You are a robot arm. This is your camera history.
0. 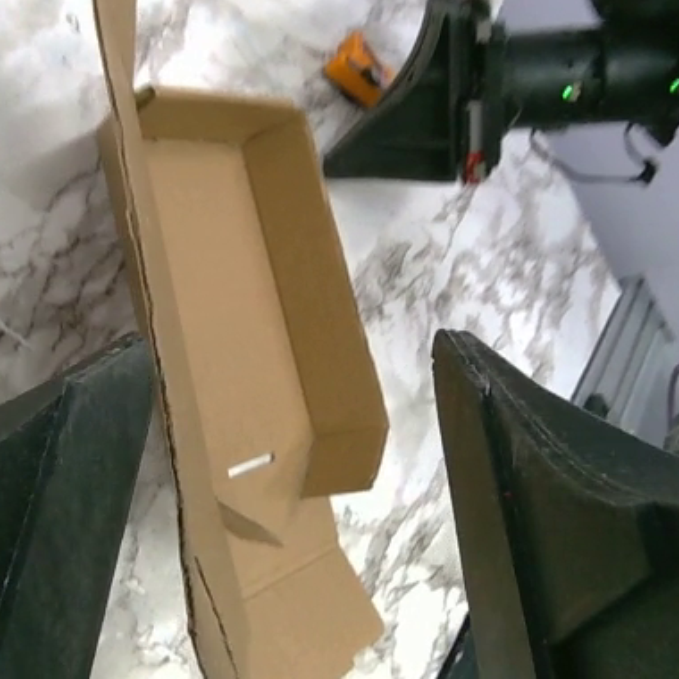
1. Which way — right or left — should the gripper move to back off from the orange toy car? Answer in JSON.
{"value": "left"}
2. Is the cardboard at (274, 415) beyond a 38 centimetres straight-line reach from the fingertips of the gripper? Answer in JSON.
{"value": false}
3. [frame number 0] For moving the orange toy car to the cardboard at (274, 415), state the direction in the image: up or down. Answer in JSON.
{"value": "down"}
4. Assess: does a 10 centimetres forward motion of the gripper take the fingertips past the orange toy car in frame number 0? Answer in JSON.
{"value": false}
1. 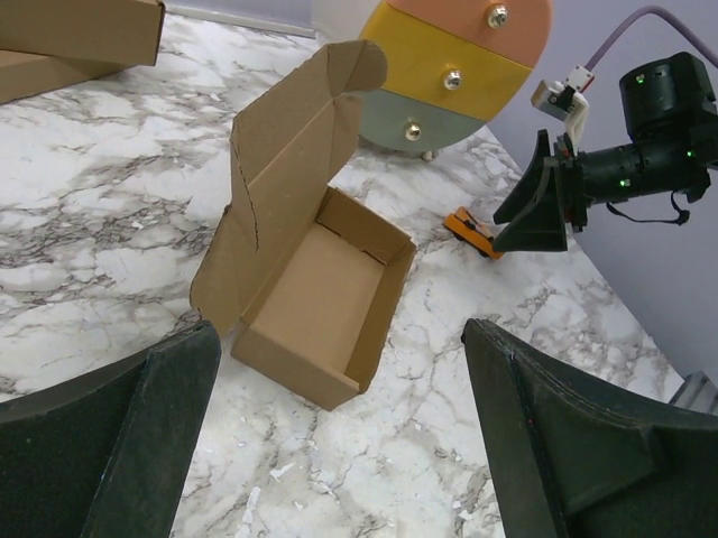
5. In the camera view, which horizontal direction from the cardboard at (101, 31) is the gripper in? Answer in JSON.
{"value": "right"}
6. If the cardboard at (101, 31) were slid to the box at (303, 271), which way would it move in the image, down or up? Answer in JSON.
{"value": "down"}
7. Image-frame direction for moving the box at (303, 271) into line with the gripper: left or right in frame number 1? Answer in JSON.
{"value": "right"}
